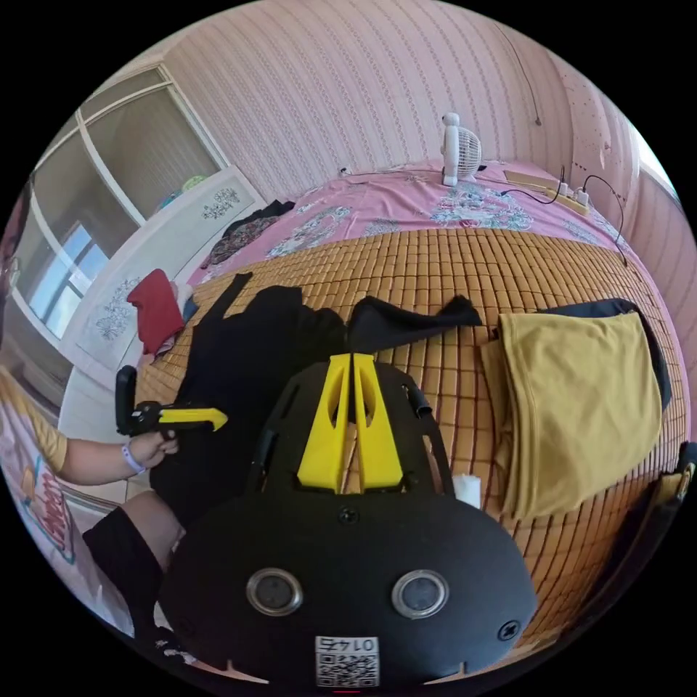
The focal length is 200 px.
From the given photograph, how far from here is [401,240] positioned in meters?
0.45

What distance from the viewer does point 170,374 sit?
0.53 meters

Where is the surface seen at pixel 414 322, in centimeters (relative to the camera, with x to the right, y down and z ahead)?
(9.6, -4.8, 28.9)

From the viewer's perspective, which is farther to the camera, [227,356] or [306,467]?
[227,356]

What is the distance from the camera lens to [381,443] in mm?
68

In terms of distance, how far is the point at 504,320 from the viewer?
227 millimetres

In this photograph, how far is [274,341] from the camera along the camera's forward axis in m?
0.40

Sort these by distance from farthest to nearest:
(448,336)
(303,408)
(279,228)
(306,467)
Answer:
(279,228) → (448,336) → (303,408) → (306,467)

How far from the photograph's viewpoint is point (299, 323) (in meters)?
0.40

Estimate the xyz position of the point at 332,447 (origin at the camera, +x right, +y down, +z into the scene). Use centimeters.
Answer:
(-0.6, 3.3, 6.7)

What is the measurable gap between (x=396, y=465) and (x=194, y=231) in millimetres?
1686

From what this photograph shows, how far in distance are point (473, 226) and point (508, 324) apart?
35.9 cm

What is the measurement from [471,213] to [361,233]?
333 mm

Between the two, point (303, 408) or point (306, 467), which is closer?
point (306, 467)

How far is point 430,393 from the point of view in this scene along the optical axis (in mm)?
255

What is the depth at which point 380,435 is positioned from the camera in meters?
0.07

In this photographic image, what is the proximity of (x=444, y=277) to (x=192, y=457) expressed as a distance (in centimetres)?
63.2

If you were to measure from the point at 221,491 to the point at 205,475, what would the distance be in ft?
0.20

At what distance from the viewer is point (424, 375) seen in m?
0.27

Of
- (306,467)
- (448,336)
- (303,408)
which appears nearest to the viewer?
(306,467)

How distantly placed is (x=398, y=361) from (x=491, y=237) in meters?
0.40

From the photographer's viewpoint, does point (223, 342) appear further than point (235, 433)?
Yes

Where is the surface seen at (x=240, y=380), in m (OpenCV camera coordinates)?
(-0.220, 0.052, 0.376)
